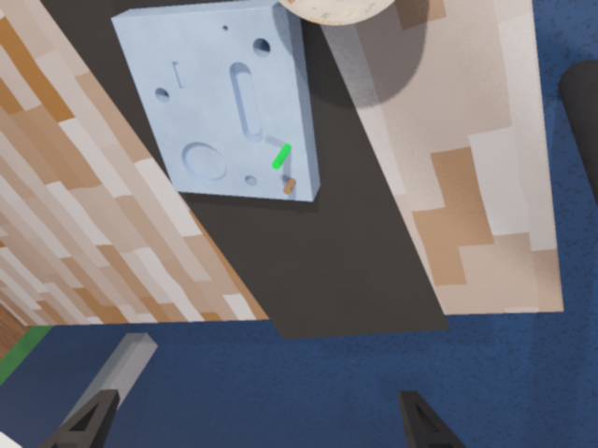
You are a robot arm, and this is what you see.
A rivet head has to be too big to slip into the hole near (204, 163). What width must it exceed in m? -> 0.051
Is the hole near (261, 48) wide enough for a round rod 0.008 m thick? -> Yes
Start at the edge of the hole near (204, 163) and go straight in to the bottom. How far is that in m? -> 0.007
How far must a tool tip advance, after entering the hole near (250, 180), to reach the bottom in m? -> 0.008
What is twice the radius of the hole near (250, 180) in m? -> 0.013
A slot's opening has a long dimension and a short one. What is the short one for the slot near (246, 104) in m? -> 0.020
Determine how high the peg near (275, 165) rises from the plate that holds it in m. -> 0.033
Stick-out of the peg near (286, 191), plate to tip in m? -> 0.017
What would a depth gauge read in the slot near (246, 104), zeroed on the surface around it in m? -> 0.012
